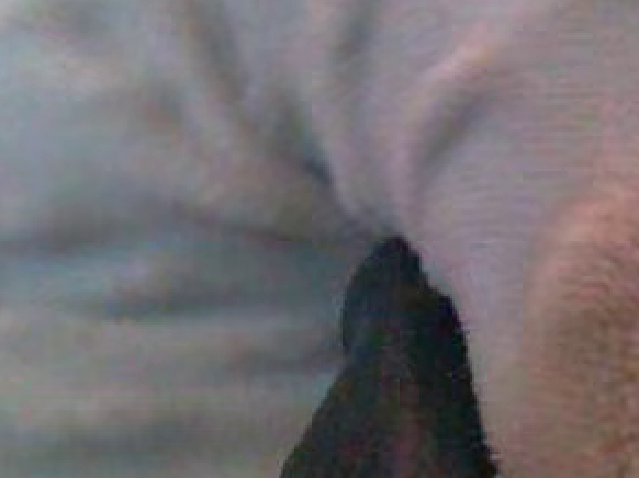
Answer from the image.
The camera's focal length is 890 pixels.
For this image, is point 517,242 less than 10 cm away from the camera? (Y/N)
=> Y
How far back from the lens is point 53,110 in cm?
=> 10.9 cm
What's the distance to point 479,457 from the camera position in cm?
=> 5.9 cm
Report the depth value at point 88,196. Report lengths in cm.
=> 10.6 cm
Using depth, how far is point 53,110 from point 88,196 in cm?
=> 1.2 cm
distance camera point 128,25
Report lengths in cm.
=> 10.9 cm
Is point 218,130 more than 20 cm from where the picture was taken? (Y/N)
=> N
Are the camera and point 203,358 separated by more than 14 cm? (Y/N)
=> N
